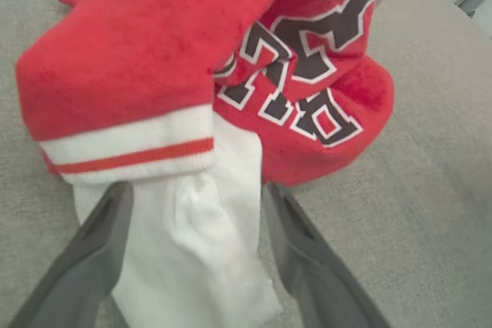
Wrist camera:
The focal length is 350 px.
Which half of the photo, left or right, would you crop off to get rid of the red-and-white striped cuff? left
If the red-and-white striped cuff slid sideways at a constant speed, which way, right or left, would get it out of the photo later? right
